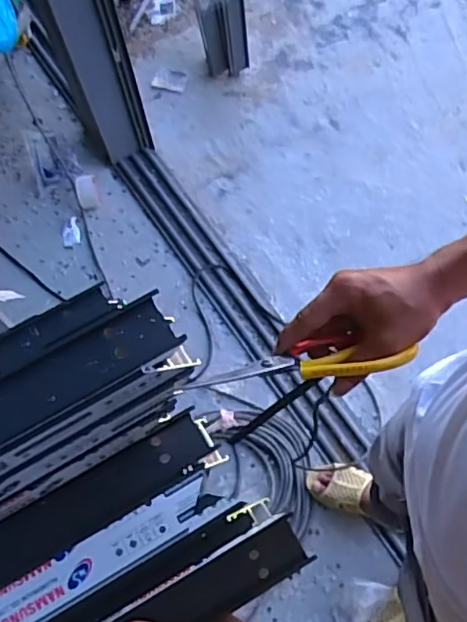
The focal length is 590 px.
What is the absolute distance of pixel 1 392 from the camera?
47.5cm

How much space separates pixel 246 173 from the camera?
173.7 centimetres

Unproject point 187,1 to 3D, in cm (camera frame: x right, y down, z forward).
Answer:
(-14.4, -94.2, 190.1)

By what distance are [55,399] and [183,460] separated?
181 mm

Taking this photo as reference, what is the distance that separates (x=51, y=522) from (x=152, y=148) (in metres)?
1.337

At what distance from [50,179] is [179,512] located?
1.305 metres

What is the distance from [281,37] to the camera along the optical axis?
1859 mm

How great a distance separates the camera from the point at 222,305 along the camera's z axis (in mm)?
1559

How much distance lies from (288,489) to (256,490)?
0.252 feet

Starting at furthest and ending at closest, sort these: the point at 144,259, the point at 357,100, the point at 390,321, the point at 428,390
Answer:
1. the point at 357,100
2. the point at 144,259
3. the point at 428,390
4. the point at 390,321

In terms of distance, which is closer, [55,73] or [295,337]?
[295,337]

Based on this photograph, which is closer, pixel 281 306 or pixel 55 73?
pixel 281 306

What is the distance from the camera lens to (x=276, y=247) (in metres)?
1.657

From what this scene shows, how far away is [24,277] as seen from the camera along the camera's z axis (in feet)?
5.138

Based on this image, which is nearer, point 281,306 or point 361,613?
point 361,613

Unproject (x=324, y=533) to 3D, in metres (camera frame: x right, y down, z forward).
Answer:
(0.206, 0.511, 1.302)

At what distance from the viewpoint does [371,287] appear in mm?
502

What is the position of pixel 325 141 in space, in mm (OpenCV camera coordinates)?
(267, -486, 1769)

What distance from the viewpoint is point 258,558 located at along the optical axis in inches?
21.94

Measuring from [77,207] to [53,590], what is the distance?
4.087ft

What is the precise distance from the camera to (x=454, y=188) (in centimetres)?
167.3

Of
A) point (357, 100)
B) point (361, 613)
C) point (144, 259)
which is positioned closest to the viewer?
point (361, 613)

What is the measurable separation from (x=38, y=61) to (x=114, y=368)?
1.654m
